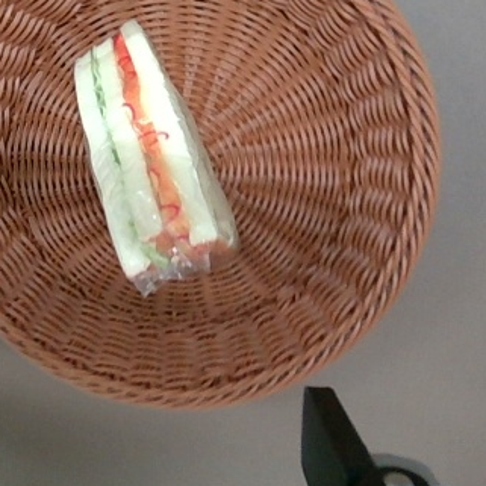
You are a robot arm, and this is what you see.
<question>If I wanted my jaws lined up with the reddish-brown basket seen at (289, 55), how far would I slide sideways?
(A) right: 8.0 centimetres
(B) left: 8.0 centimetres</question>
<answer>(A)</answer>
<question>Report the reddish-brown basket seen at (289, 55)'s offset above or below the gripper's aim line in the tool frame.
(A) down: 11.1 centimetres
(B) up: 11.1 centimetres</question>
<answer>(B)</answer>
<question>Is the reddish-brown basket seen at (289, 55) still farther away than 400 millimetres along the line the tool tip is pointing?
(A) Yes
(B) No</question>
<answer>(B)</answer>
